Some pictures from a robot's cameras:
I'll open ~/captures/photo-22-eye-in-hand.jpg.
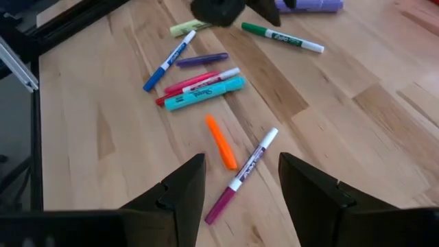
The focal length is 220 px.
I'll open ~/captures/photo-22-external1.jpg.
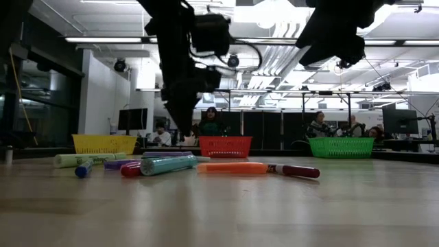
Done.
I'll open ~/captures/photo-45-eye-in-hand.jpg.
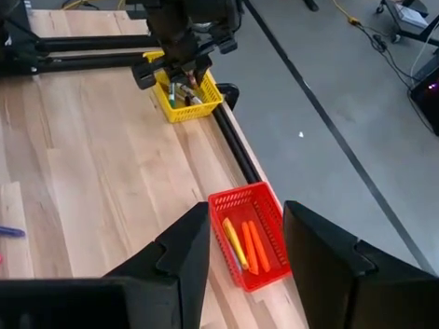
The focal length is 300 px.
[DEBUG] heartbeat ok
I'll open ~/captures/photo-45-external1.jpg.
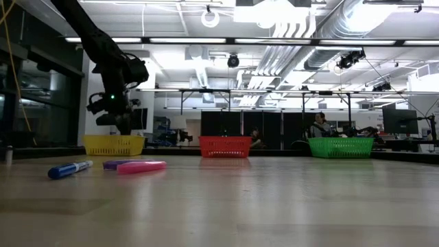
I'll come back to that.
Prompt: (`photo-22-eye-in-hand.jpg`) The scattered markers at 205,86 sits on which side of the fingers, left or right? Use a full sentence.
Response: The scattered markers at 205,86 is positioned to the gripper's left.

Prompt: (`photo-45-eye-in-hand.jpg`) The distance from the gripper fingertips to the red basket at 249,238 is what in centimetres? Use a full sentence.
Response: The gap between the jaw tips and the red basket at 249,238 is about 40.9 centimetres.

